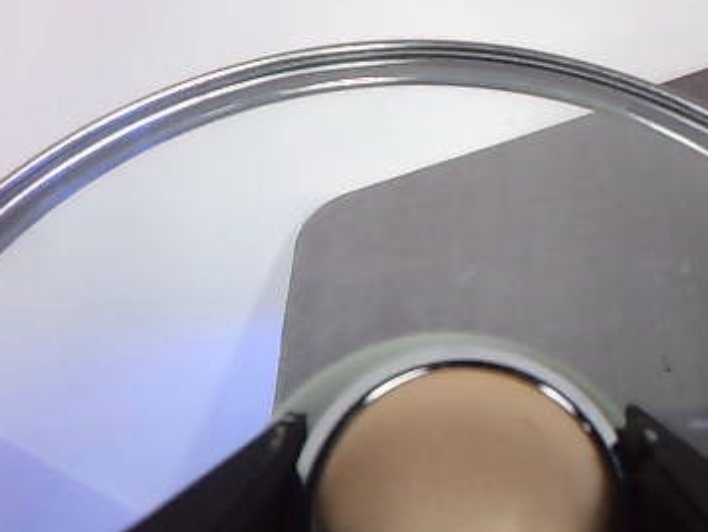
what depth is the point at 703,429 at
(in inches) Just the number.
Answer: 7.1
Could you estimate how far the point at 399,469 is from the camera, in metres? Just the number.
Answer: 0.109
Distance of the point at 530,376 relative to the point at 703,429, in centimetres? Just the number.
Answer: 8.7
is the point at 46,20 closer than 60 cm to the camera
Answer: No.
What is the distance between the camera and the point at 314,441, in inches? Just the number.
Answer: 4.6
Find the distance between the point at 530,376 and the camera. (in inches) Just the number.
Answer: 4.5
